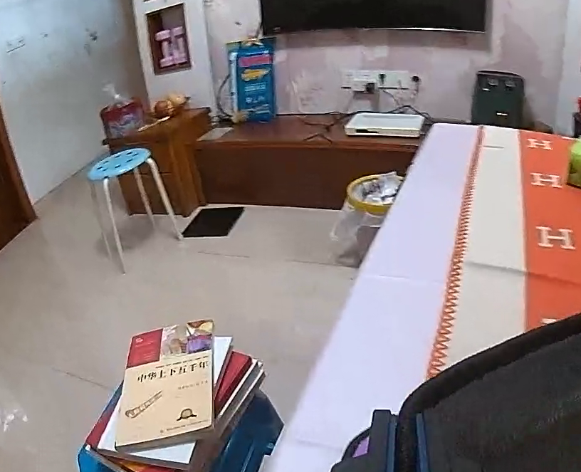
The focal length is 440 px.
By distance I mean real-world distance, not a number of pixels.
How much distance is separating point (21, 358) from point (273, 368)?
1184 mm

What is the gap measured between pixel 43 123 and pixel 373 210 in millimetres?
2778

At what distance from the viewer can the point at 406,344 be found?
352mm

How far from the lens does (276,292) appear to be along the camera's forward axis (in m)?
1.667

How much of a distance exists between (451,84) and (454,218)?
1.694 meters

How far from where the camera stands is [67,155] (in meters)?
3.228

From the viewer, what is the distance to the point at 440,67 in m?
1.933

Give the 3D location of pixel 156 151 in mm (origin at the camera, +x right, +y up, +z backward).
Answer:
(-709, 450, -2202)

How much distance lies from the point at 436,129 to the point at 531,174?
0.249 meters

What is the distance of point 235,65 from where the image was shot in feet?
7.461

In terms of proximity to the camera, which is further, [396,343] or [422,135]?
[422,135]

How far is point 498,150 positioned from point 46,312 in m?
1.985

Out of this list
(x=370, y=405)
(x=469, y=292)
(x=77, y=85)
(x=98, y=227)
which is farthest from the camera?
(x=77, y=85)

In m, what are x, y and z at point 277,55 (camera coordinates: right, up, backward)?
(-0.114, 0.980, -2.256)

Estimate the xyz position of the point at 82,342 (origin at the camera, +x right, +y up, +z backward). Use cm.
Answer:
(-87.3, -38.6, -162.3)

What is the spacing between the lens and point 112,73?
11.247ft

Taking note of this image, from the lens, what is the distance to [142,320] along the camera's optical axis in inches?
65.73

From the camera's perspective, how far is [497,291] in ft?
1.278

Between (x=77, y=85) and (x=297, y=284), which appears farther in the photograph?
(x=77, y=85)

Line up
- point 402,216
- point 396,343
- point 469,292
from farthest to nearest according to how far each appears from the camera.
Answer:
1. point 402,216
2. point 469,292
3. point 396,343

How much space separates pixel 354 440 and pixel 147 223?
2.252 metres

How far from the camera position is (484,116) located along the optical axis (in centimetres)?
172.8

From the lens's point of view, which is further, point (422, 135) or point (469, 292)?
point (422, 135)
